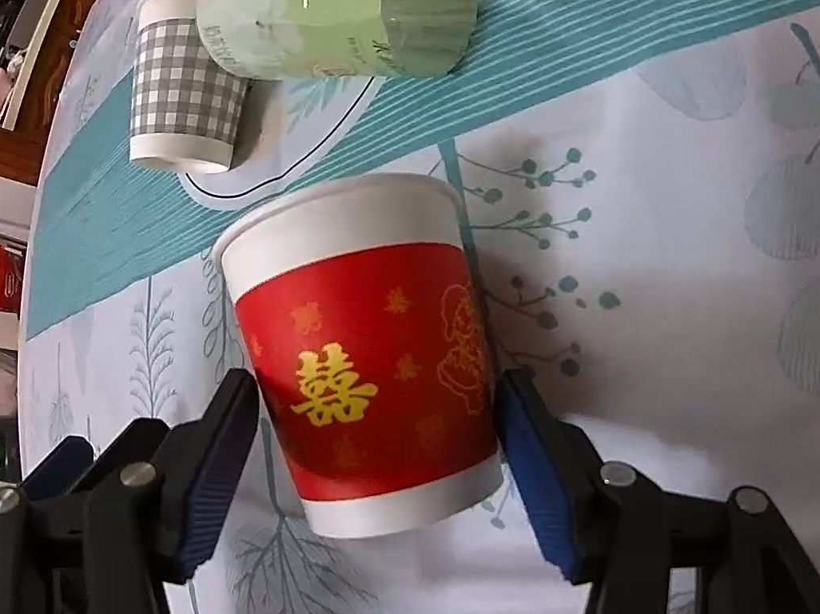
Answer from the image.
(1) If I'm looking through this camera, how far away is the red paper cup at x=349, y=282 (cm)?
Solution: 10.4 centimetres.
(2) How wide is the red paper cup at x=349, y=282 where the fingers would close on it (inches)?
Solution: 2.2 inches.
